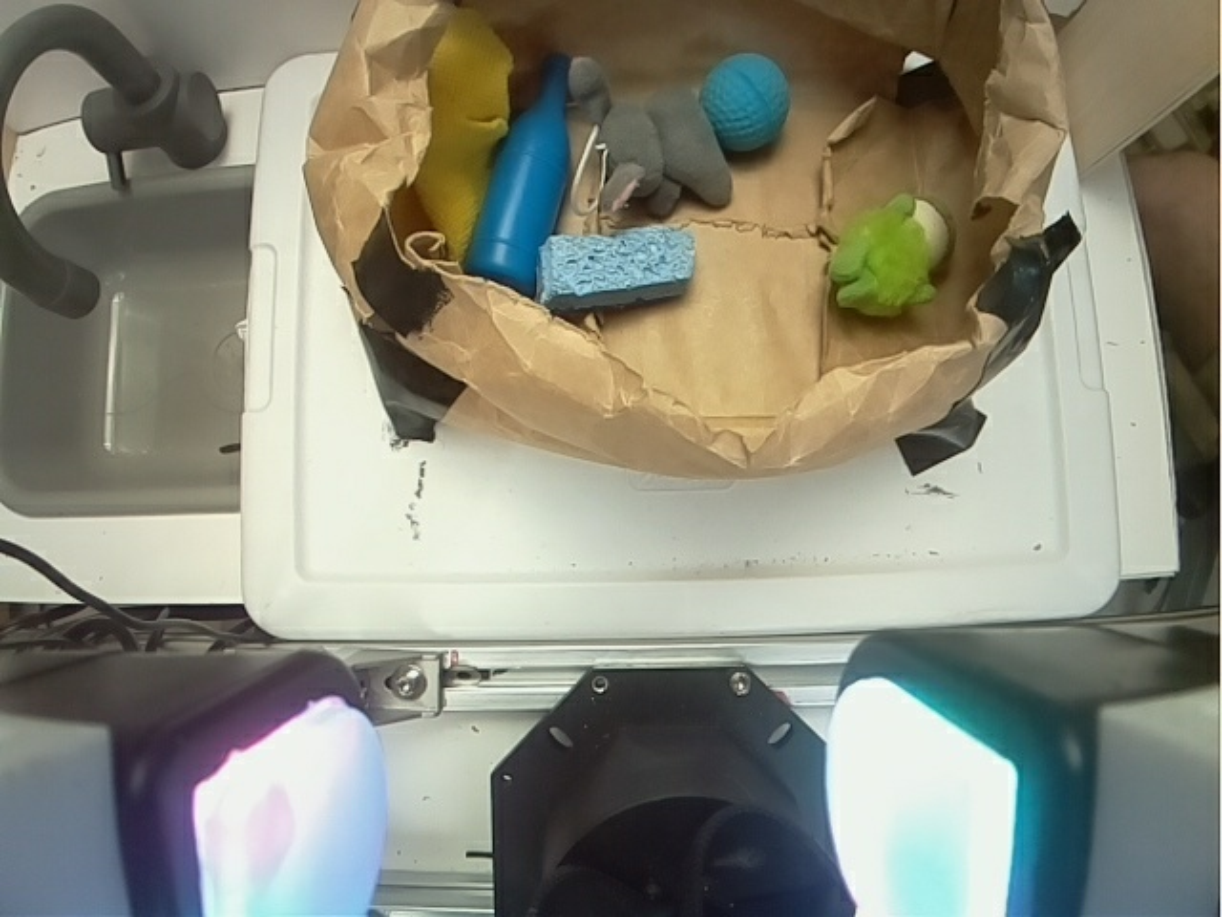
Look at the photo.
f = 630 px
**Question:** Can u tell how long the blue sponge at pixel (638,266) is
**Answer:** I'd put the blue sponge at pixel (638,266) at 2.6 in.

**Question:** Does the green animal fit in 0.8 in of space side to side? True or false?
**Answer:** False

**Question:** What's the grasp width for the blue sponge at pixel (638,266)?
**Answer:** 1.1 in or so.

